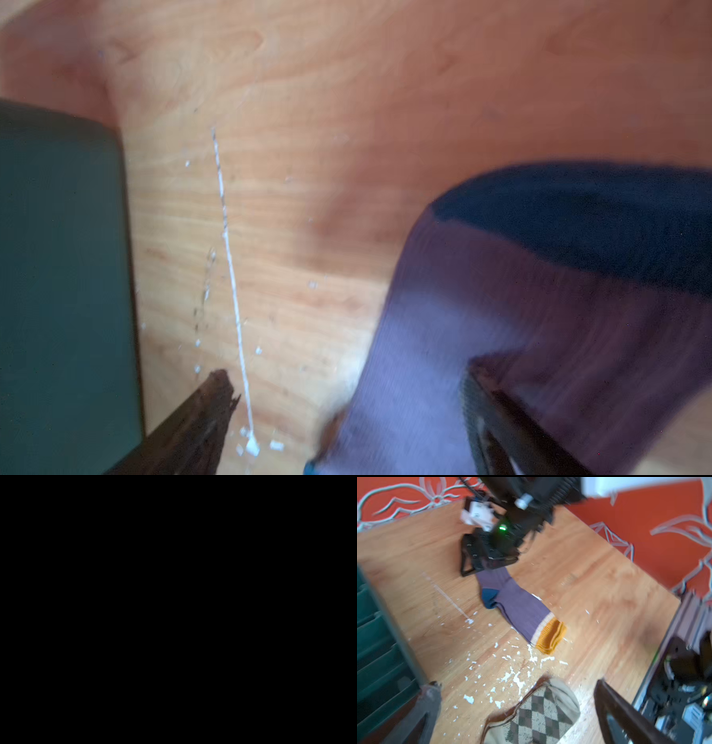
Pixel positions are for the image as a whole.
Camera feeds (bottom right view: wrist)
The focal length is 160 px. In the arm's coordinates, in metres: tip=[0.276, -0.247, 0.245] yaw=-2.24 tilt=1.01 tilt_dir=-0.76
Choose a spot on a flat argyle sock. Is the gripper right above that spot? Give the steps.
Flat argyle sock: pixel (542, 714)
Going straight down, the gripper lands at: (495, 697)
Gap right in the image ≈ 0.085 m
Gap up in the image ≈ -0.026 m
Image right, in the arm's axes = (cos(yaw), sin(yaw)) = (cos(-2.24), sin(-2.24)) = (-0.620, -0.784)
Image up, in the arm's axes = (-sin(yaw), cos(yaw)) = (0.784, -0.620)
Move = gap right × image right + gap up × image up = 0.085 × (-0.620, -0.784) + (-0.026) × (0.784, -0.620) = (-0.073, -0.051) m
Goal = tip + move = (0.276, -0.247) + (-0.073, -0.051) = (0.203, -0.298) m
Distance to move = √((-0.073)² + (-0.051)²) = 0.089 m
Lined up (within 0.02 m)? 0.089 ≥ 0.02, so no
